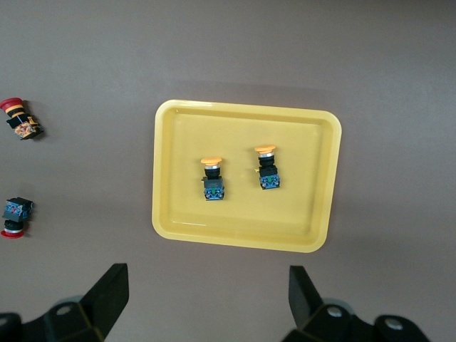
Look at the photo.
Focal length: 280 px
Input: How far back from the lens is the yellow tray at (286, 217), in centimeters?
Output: The yellow tray at (286, 217) sits about 54.4 cm away.
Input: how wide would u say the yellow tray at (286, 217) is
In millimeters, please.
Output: Approximately 331 mm.
